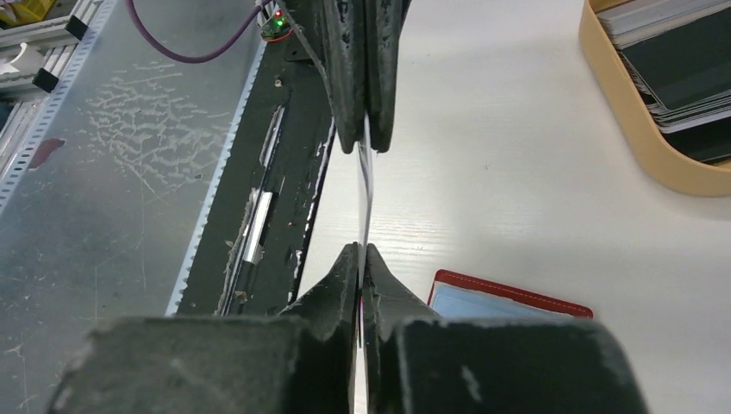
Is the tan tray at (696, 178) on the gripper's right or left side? Right.
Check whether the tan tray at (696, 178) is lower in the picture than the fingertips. No.
